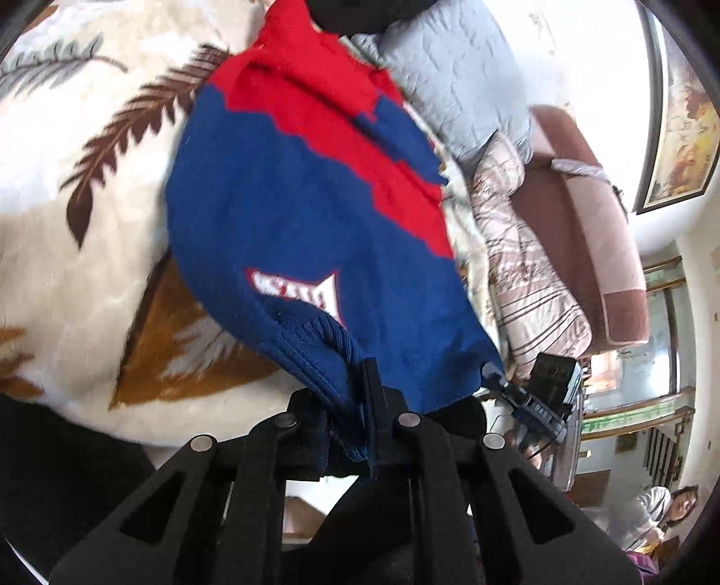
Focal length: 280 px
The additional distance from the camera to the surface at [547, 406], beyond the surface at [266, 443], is 7.7 inches.
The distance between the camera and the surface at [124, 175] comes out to 4.1 inches.
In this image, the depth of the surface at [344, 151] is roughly 10.3 inches.
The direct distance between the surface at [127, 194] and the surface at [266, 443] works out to 5.5 inches.
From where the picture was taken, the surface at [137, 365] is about 4.2 inches away.
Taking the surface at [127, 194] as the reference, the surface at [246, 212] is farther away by 2.3 inches.
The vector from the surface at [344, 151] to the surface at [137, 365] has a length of 10.2 inches.
